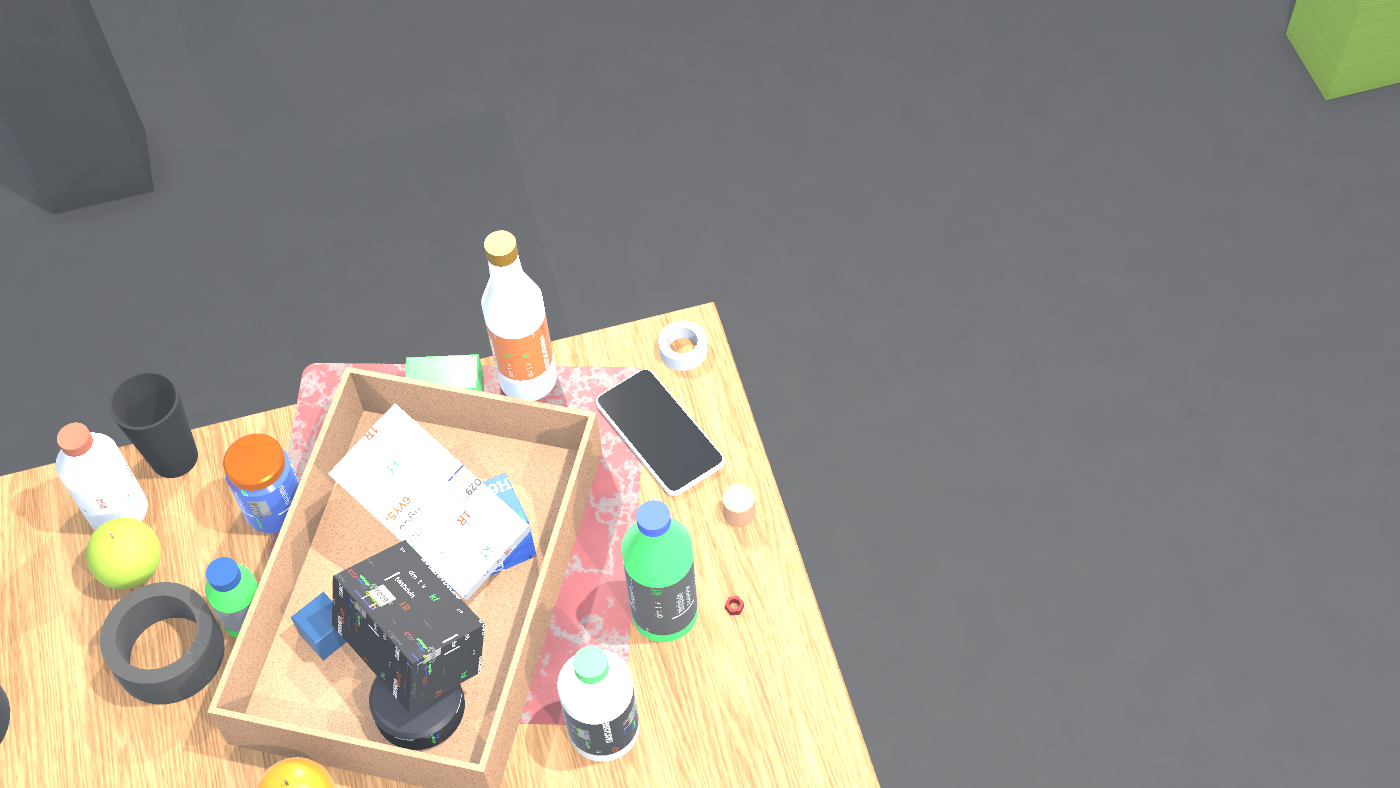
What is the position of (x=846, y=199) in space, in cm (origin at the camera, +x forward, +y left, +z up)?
(302.9, -23.5, 31.2)

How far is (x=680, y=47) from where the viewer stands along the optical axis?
3.219 metres

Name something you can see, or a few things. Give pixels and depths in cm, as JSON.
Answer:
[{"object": "cylinder", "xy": [738, 505], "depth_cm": 183.8}, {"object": "cup", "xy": [155, 422], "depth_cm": 190.8}]

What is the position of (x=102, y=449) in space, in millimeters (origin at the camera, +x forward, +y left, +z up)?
(1800, 570, -53)

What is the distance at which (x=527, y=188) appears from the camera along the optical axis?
3065mm

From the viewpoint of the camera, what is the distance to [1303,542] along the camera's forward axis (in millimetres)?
2668

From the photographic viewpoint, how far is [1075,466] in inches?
108.19

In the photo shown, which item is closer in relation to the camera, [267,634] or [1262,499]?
[267,634]

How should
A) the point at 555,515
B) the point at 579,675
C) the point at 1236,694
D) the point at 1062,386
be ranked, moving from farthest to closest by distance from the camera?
the point at 1062,386 → the point at 1236,694 → the point at 555,515 → the point at 579,675

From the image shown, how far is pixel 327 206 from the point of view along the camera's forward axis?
306.0 cm

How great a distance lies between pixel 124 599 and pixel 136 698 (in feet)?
0.309

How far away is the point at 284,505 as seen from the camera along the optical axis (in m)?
1.839

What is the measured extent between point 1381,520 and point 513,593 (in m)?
1.434

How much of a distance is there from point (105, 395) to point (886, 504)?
1197mm

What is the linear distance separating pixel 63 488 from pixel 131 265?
116.7 centimetres

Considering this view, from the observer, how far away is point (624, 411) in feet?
6.324

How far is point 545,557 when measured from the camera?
5.790 ft

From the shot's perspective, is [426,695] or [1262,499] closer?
[426,695]
